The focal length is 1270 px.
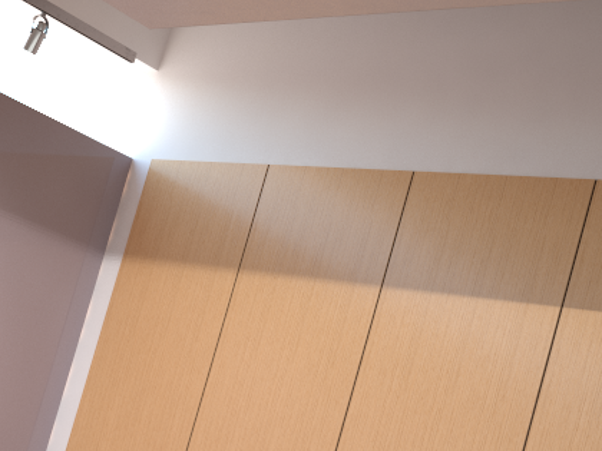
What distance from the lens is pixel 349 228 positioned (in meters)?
7.39

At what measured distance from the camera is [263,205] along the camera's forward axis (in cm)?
787

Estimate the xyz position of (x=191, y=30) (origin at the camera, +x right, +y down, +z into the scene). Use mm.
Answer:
(-757, -1331, 8837)

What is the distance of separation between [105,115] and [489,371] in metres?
3.72

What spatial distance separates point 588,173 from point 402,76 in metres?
1.41

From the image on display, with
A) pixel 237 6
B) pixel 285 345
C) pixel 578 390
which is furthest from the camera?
pixel 285 345

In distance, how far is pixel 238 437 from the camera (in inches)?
290

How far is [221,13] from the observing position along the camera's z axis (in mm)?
5733

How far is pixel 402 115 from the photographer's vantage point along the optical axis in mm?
7433

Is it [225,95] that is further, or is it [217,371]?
[225,95]

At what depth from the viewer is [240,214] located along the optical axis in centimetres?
797

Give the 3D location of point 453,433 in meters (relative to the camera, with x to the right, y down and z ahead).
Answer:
(0.77, 1.05, 6.52)

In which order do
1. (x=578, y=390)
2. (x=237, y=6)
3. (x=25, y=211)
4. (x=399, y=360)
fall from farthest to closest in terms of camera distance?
(x=25, y=211) → (x=399, y=360) → (x=578, y=390) → (x=237, y=6)

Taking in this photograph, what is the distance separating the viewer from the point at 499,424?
6.38 meters

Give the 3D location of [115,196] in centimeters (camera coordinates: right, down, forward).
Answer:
(-127, -20, 869)

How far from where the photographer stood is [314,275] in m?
7.43

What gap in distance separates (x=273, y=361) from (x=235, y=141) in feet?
5.17

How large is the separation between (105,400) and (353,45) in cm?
273

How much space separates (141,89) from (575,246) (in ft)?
12.0

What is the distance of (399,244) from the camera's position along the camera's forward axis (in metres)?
7.13

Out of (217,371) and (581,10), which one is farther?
(217,371)

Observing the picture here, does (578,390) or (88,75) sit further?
(88,75)

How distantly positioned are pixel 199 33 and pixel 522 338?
3459mm
